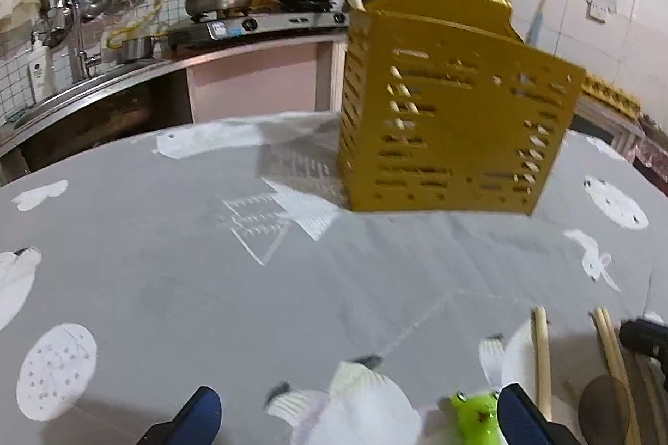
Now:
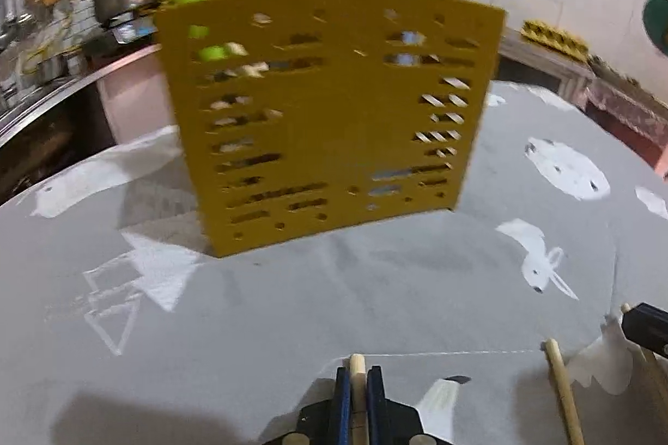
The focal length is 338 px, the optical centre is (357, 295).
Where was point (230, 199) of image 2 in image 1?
[383, 165]
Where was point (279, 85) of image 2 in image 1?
[441, 91]
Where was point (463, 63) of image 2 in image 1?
[554, 104]
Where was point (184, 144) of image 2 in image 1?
[361, 117]
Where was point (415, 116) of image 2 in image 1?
[519, 135]
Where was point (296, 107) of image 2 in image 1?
[448, 109]
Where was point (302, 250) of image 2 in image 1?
[425, 219]
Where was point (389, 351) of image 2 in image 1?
[494, 295]
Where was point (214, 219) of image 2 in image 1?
[366, 178]
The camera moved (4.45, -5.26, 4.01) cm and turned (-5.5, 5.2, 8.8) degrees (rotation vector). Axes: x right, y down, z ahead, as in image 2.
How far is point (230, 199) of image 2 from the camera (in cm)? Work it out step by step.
Match in image 1: (383, 165)
Lens distortion: too large to triangulate
Depth ≈ 14.5 cm
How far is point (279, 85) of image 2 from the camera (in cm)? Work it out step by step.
Match in image 1: (441, 91)
Lens distortion: too large to triangulate
Depth ≈ 11.0 cm
